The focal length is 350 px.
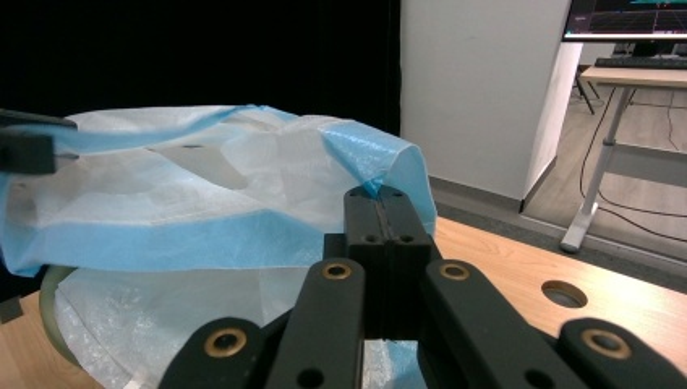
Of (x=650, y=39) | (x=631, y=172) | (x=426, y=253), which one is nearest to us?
(x=426, y=253)

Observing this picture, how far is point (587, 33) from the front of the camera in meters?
1.439

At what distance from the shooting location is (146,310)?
17.1 cm

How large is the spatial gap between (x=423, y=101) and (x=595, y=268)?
1570 millimetres

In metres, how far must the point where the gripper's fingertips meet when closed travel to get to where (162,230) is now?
0.100

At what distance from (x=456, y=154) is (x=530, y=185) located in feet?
1.355

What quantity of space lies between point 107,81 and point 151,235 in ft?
3.712

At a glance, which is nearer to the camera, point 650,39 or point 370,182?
point 370,182

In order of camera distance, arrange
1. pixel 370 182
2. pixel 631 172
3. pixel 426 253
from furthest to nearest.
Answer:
1. pixel 631 172
2. pixel 370 182
3. pixel 426 253

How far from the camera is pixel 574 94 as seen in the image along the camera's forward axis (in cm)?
389.5

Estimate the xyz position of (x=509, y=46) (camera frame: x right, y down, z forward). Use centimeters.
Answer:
(74.5, -65.8, 156.2)

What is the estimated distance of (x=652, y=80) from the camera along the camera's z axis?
1108mm

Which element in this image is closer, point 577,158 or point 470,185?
point 470,185

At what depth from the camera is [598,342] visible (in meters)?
0.055

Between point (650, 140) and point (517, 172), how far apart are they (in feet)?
5.801

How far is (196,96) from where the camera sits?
1262mm

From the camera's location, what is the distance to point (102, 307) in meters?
0.174

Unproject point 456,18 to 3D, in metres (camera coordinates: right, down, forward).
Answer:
(0.538, -0.830, 1.661)

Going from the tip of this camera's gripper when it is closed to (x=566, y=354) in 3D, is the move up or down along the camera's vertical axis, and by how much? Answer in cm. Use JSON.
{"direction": "down", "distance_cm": 1.9}

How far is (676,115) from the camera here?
320.2cm

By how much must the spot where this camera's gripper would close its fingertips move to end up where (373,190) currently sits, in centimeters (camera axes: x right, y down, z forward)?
(0.2, -0.8, 1.3)

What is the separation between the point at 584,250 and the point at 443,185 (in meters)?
0.754

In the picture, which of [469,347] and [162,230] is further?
[162,230]

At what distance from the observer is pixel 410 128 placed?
6.677ft

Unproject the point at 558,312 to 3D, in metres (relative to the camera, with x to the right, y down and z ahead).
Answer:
(0.252, 0.138, 0.408)

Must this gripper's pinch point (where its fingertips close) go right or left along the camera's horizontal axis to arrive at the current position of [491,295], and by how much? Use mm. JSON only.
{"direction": "right", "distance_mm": 18}

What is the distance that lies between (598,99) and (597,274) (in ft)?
13.673
